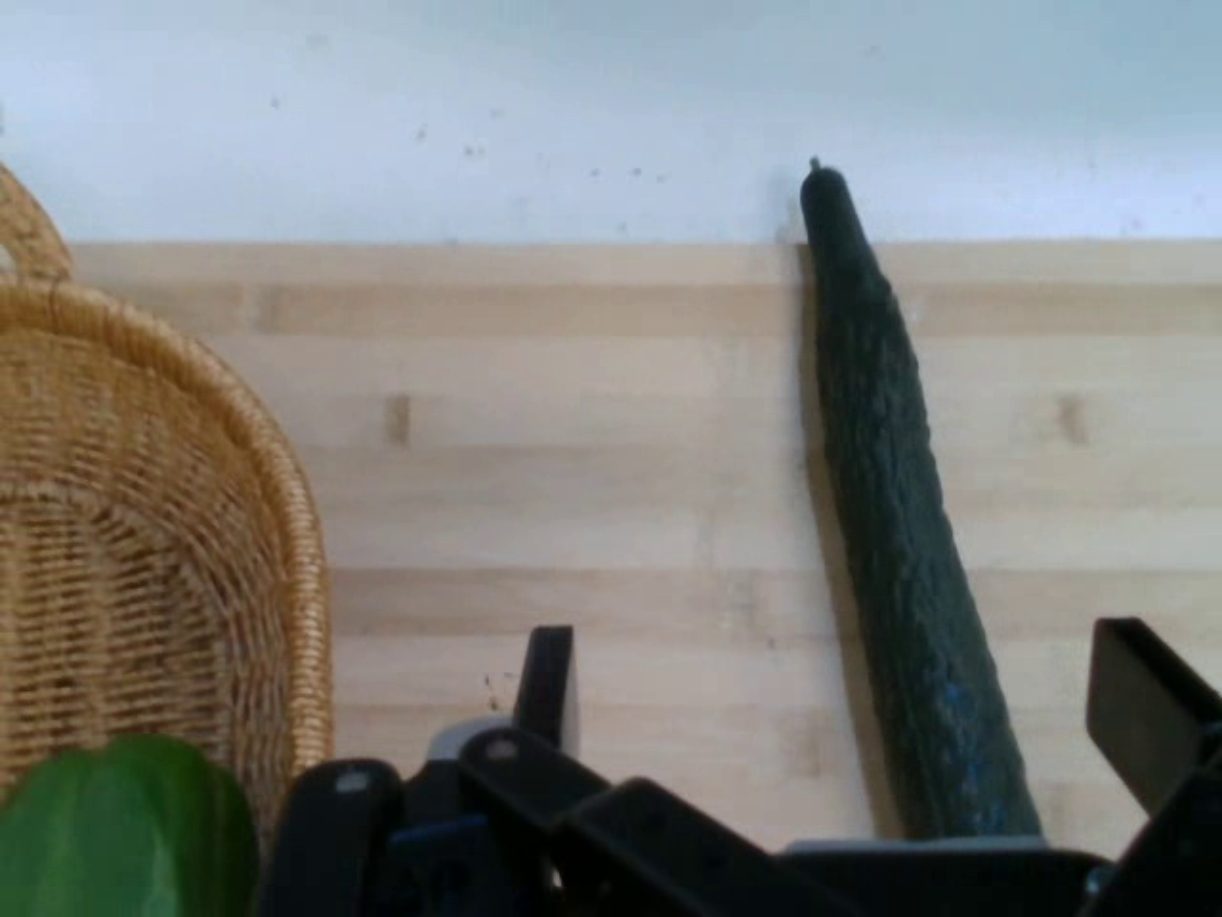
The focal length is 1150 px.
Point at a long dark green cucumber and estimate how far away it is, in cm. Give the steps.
Location: (896, 535)
Edge pixels: (838, 521), (941, 493)
Size in the image = √((941 − 838)² + (521 − 493)²) = 107 px
Real size ≈ 3.6 cm
Depth = focal length × real size / size in the image = 1150 × 3.6 / 107 = 38.7 cm
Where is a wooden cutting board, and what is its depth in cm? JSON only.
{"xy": [573, 442], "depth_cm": 43.3}
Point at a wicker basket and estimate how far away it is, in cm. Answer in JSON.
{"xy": [153, 554], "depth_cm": 40.1}
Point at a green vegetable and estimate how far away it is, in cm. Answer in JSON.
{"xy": [125, 830], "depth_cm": 30.2}
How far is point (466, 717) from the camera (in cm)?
38.8
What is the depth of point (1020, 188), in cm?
48.6
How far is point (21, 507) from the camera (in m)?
0.41
